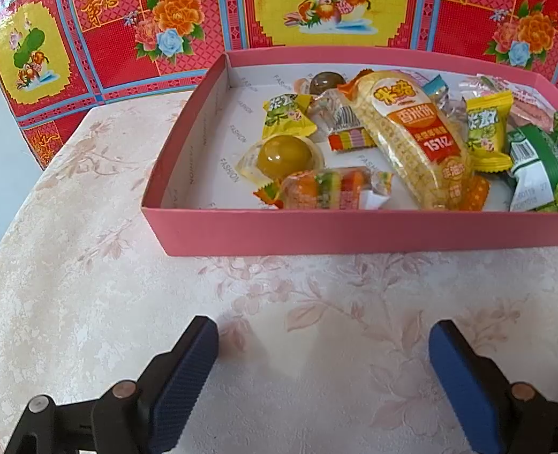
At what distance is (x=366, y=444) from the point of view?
9.0 cm

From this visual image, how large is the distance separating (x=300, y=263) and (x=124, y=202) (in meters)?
0.112

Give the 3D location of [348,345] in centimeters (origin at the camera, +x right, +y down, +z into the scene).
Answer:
(2.5, 4.4, 11.5)

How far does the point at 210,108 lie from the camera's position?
213mm

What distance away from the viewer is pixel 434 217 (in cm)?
11.4

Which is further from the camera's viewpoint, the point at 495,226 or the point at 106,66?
the point at 106,66

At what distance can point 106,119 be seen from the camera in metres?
0.247

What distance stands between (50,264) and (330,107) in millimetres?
190

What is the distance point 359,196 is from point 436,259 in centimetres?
5.0

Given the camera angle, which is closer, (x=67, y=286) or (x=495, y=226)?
(x=495, y=226)

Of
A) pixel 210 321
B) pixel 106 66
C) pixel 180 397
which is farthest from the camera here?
pixel 106 66

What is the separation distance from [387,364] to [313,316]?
0.113 feet

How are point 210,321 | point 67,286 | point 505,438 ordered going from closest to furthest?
point 505,438, point 210,321, point 67,286

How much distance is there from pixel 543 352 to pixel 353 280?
0.304ft

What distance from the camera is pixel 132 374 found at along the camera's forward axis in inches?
4.47

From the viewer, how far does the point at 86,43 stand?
224 millimetres

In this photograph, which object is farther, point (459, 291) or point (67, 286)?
point (67, 286)

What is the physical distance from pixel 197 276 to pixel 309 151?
0.086 meters

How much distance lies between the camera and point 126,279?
143mm

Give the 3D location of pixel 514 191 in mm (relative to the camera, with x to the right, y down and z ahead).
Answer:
(122, -20, 138)

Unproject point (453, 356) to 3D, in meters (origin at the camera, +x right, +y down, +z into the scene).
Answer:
(0.052, 0.039, 0.083)

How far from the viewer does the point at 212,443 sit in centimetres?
9.5

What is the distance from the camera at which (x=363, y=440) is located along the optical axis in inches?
3.59
